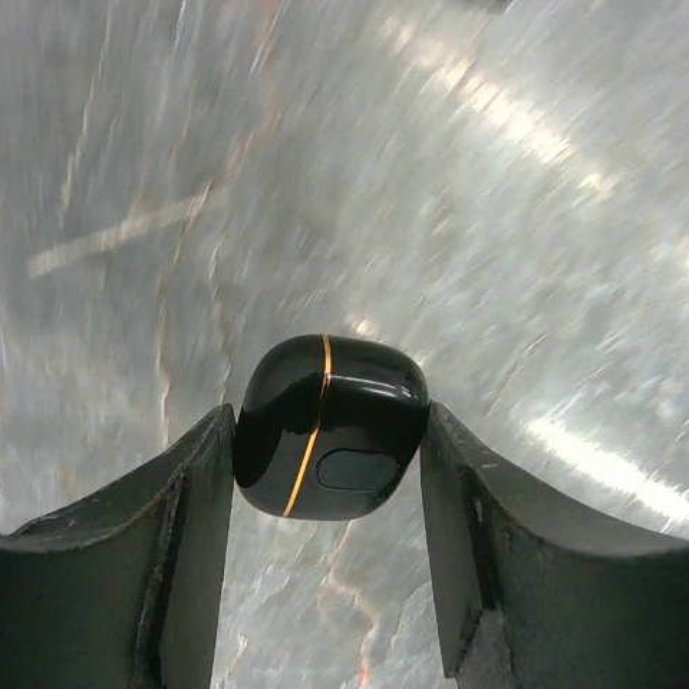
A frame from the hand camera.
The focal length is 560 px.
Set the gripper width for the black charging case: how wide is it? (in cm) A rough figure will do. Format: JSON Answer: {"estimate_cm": 4}
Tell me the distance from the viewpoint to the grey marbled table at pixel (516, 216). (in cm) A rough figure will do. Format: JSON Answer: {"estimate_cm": 20}
